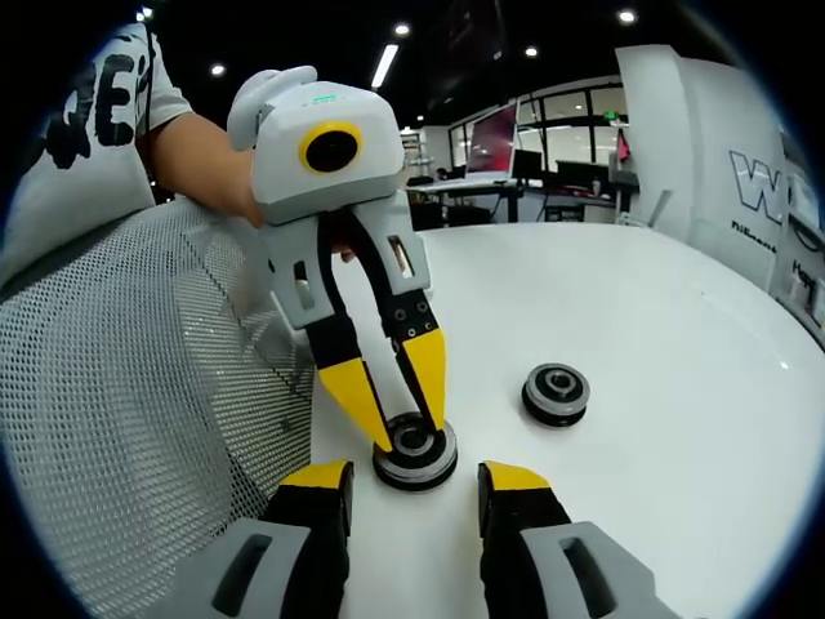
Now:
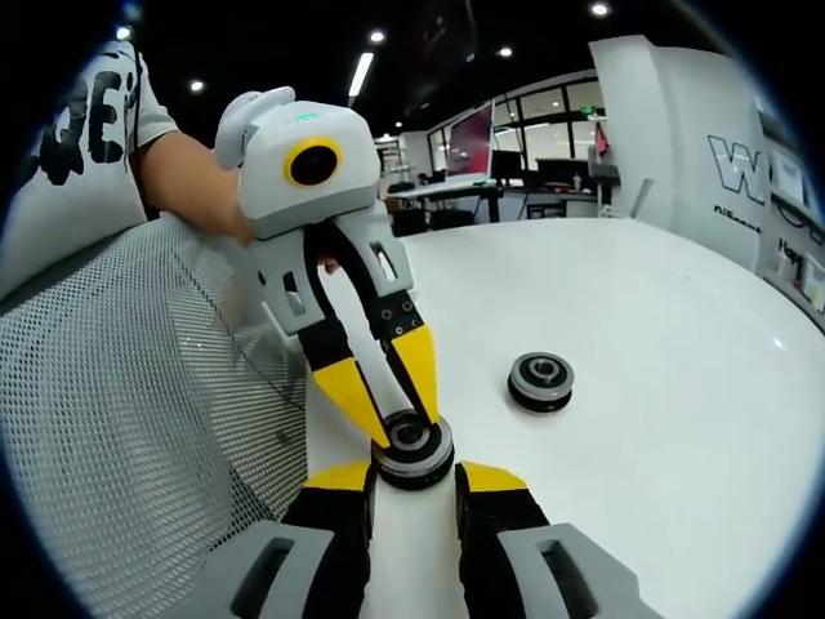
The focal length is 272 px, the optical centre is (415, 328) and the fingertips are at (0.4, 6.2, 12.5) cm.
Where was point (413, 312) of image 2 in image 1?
[427, 314]
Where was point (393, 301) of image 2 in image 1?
[408, 300]
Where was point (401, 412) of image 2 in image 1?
[407, 414]
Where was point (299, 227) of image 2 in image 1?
[314, 214]
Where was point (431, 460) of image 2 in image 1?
[433, 467]
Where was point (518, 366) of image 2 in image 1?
[534, 377]
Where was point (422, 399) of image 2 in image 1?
[428, 404]
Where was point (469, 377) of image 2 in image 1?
[482, 384]
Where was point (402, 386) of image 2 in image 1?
[410, 388]
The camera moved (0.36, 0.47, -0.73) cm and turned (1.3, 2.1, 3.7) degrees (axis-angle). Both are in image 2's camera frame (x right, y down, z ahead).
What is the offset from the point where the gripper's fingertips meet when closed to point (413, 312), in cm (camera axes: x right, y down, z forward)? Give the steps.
Same point in image 1: (427, 314)
Lens distortion: small
With the camera's turn undone = (427, 314) rotated by (-1.3, -2.1, -3.7) degrees = (416, 320)
Shift in y = 320 - 312 = 8 px, too small to triangulate
Depth by eye ≈ 14.0 cm
Right of the camera = (x - centre x) * depth / focal length = (413 - 415) * 14.0 / 272 = -0.1 cm
Down from the camera = (y - centre y) * depth / focal length = (312 - 328) * 14.0 / 272 = -0.8 cm
Offset = (right, down, depth) - fingertips = (-0.1, -0.8, 14.0) - (0.4, 6.2, 12.5) = (-0.5, -7.0, 1.5) cm
Would the fingertips close on that exact spot? no
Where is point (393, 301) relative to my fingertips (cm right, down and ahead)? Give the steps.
Same point in image 1: (408, 300)
Lens distortion: small
With the camera's turn undone = (408, 300) rotated by (-1.3, -2.1, -3.7) degrees = (396, 307)
Shift in y = 307 - 301 = 6 px, too small to triangulate
Depth by eye ≈ 13.9 cm
Right of the camera = (x - centre x) * depth / focal length = (393 - 415) * 13.9 / 272 = -1.1 cm
Down from the camera = (y - centre y) * depth / focal length = (301 - 328) * 13.9 / 272 = -1.4 cm
Offset = (right, down, depth) - fingertips = (-1.1, -1.4, 13.9) - (0.4, 6.2, 12.5) = (-1.5, -7.6, 1.4) cm
Would the fingertips close on that exact spot? no
